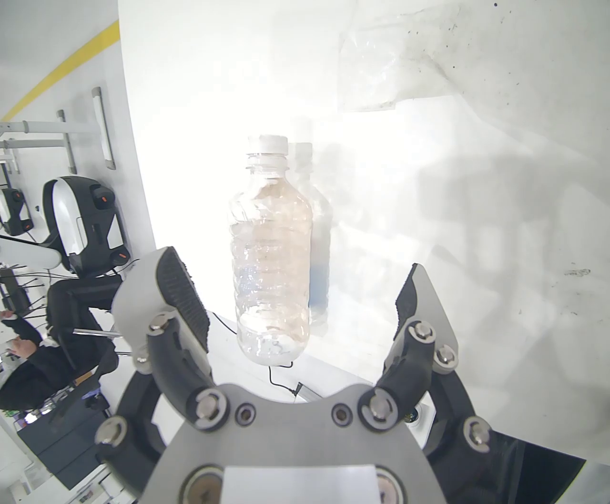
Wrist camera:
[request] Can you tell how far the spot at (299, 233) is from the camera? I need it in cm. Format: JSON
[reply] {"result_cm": 16.8}
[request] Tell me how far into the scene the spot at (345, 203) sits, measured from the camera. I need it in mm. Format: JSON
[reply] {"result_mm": 176}
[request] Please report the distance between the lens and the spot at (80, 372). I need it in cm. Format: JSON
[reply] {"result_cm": 119.1}
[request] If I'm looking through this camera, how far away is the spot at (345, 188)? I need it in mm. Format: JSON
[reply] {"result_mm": 172}
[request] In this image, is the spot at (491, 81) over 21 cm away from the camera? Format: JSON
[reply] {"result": false}
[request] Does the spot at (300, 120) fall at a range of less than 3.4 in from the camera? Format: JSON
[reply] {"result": false}
